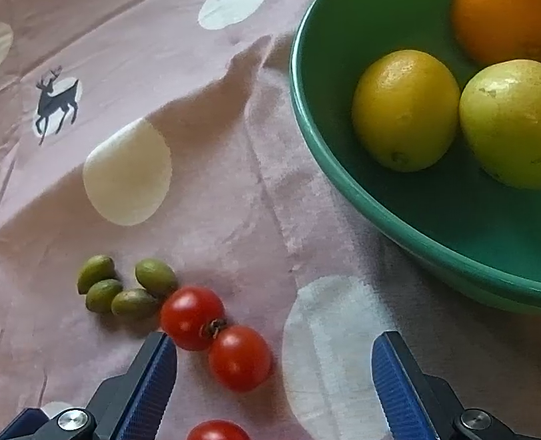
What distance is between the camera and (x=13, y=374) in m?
0.237

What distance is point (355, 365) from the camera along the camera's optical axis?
0.141 meters

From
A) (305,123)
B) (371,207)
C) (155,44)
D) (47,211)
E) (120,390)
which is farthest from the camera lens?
(155,44)

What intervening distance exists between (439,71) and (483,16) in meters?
0.043

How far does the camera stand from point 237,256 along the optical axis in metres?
0.205

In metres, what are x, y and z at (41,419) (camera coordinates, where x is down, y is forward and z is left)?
(0.104, 0.175, 0.122)

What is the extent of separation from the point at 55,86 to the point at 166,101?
21.8 cm

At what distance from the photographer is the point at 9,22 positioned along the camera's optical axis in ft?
1.331

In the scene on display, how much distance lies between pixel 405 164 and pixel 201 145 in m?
0.124

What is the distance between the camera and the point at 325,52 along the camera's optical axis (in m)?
0.166

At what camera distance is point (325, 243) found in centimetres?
16.5

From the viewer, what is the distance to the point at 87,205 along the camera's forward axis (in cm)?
26.1

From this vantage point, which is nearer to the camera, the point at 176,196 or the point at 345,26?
the point at 345,26

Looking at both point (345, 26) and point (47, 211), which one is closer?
point (345, 26)

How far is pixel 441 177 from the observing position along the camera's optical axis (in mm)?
179

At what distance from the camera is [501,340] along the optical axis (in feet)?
0.453

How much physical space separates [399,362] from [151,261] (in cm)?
16.0

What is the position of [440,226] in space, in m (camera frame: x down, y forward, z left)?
(0.003, 0.170, -0.075)

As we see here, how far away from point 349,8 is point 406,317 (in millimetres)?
138

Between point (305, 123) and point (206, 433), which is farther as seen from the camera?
point (206, 433)

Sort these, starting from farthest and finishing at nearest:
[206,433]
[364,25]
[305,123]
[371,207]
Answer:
1. [364,25]
2. [206,433]
3. [305,123]
4. [371,207]

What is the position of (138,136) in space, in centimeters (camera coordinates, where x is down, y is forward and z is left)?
(-5.3, 24.8, 8.4)

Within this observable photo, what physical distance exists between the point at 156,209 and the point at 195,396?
0.116 metres
